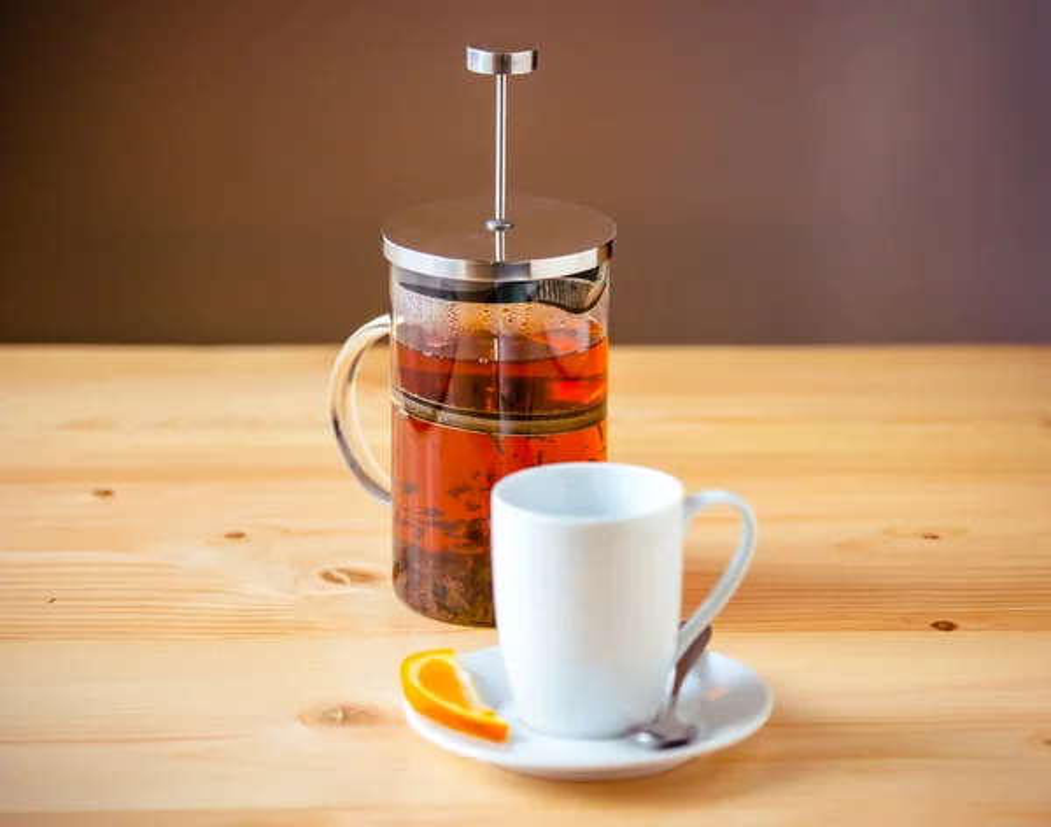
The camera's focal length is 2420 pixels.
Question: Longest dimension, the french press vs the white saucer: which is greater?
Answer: The french press

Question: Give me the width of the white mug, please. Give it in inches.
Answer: 3.5 inches

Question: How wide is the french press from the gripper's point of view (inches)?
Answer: 4.5 inches

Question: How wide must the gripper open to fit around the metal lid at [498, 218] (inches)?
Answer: 4.2 inches

